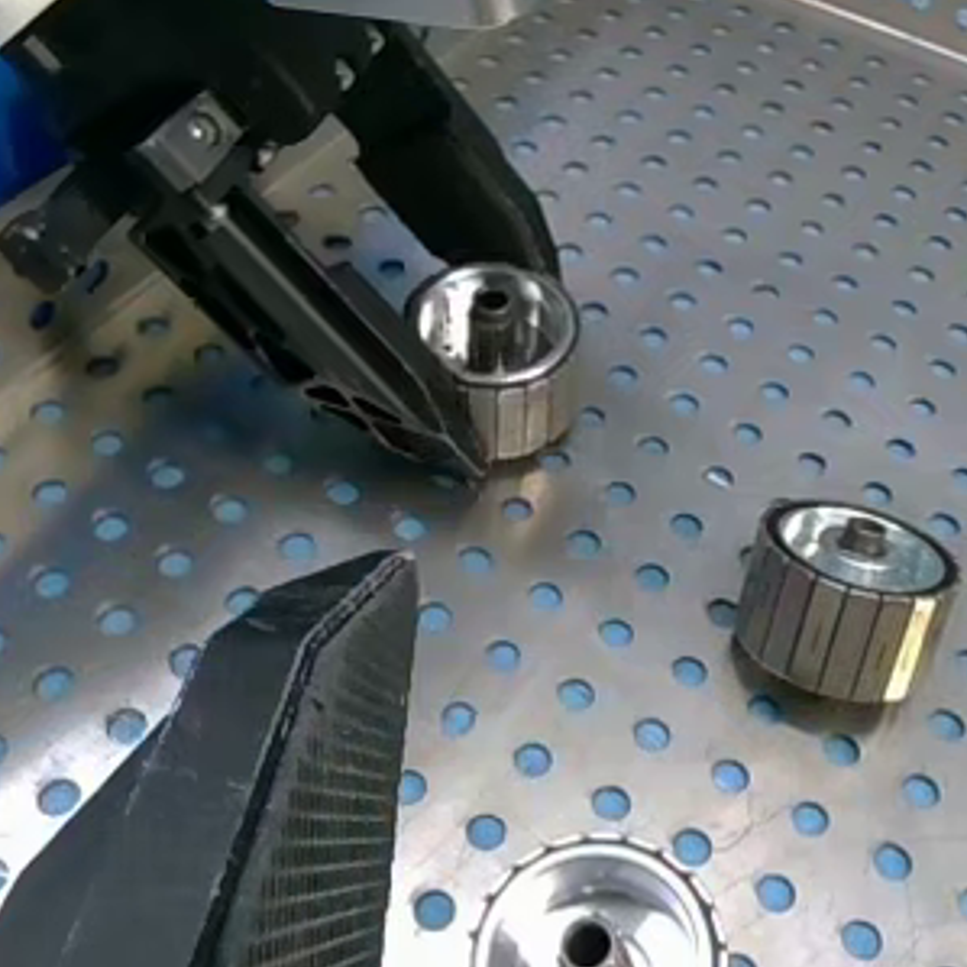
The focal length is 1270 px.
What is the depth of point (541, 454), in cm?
26.9
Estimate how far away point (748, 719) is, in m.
0.23
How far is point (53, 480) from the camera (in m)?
0.25
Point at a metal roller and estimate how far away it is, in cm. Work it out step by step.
Position in the image: (845, 593)
Endpoints: (747, 570), (935, 632)
Apparent size = √((935 - 747)² + (632 - 570)²) = 198 px
Actual size ≈ 3.4 cm
Distance = focal length × actual size / apparent size = 1270 × 3.4 / 198 = 21.8 cm
